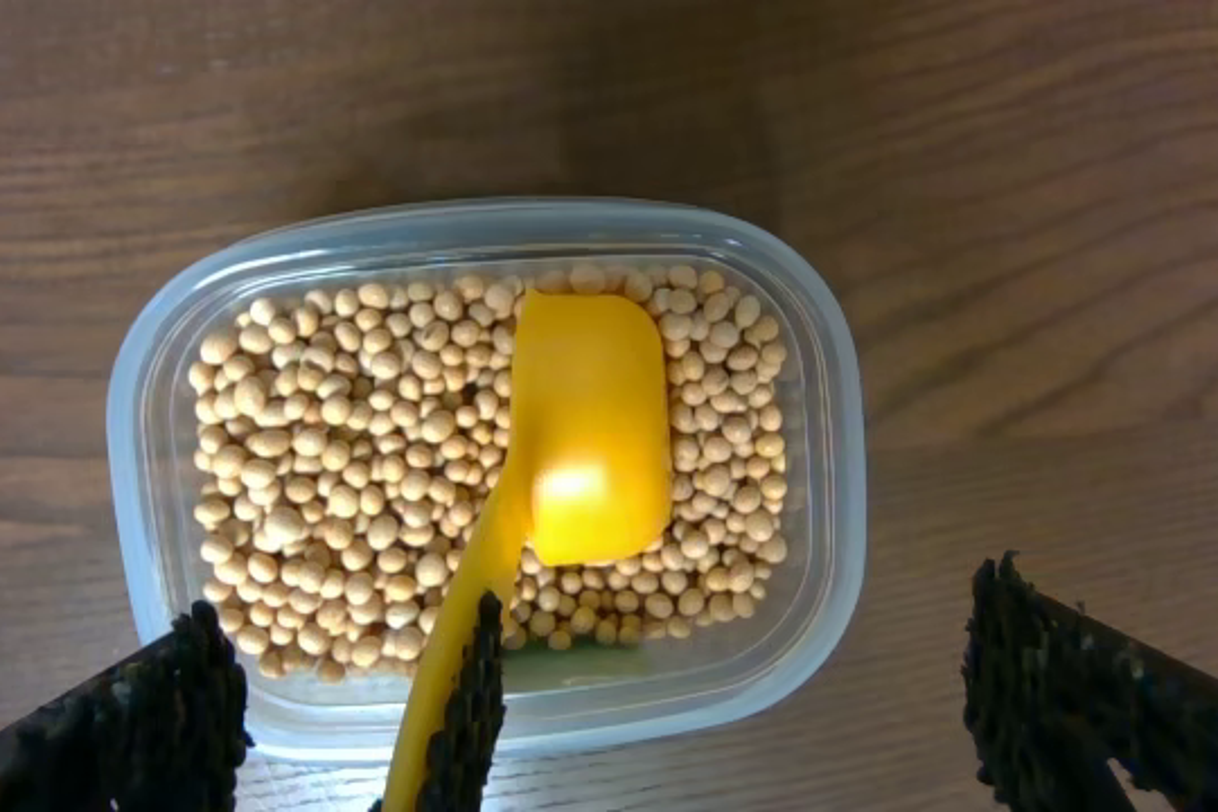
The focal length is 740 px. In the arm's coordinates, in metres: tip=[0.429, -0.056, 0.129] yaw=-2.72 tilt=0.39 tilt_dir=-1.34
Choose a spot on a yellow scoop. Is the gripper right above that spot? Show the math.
Yellow scoop: pixel (580, 492)
Where the gripper would land: (561, 551)
Offset right in the image ≈ 0.004 m
Offset up in the image ≈ 0.014 m
Image right, in the arm's axes = (cos(yaw), sin(yaw)) = (cos(-2.72), sin(-2.72)) = (-0.912, -0.409)
Image up, in the arm's axes = (-sin(yaw), cos(yaw)) = (0.409, -0.912)
Move = offset right × image right + offset up × image up = 0.004 × (-0.912, -0.409) + 0.014 × (0.409, -0.912) = (0.002, -0.014) m
Goal = tip + move = (0.429, -0.056) + (0.002, -0.014) = (0.431, -0.070) m
Length of the move = √(0.002² + (-0.014)²) = 0.014 m
Lined up (within 0.02 m)? 0.014 < 0.02, so yes
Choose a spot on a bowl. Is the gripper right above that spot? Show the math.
Bowl: pixel (596, 698)
Where the gripper would land: (561, 551)
Offset right in the image ≈ 0.008 m
Offset up in the image ≈ -0.035 m
Image right, in the arm's axes = (cos(yaw), sin(yaw)) = (cos(-2.72), sin(-2.72)) = (-0.912, -0.409)
Image up, in the arm's axes = (-sin(yaw), cos(yaw)) = (0.409, -0.912)
Move = offset right × image right + offset up × image up = 0.008 × (-0.912, -0.409) + (-0.035) × (0.409, -0.912) = (-0.022, 0.029) m
Goal = tip + move = (0.429, -0.056) + (-0.022, 0.029) = (0.407, -0.027) m
Length of the move = √((-0.022)² + 0.029²) = 0.036 m
Lined up (within 0.02 m)? 0.036 ≥ 0.02, so no
